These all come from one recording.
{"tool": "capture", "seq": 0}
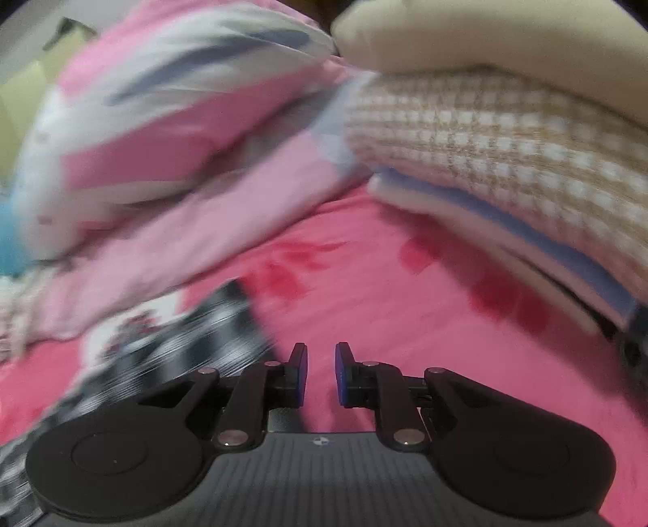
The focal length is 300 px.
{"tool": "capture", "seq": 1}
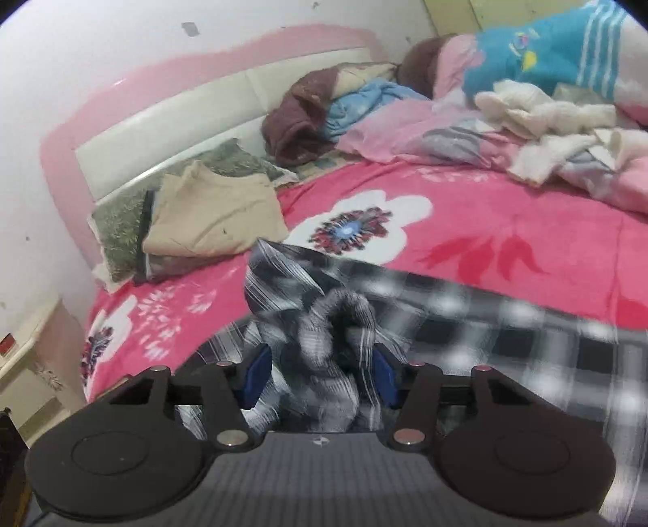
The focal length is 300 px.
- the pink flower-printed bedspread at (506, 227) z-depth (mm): 305
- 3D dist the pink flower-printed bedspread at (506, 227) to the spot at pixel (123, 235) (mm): 711
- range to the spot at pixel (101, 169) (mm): 700
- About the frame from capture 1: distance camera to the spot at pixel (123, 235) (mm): 565
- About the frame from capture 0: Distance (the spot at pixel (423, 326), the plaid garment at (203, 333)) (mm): 181
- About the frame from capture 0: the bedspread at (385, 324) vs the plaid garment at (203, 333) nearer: bedspread
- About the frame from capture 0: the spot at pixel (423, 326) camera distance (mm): 187
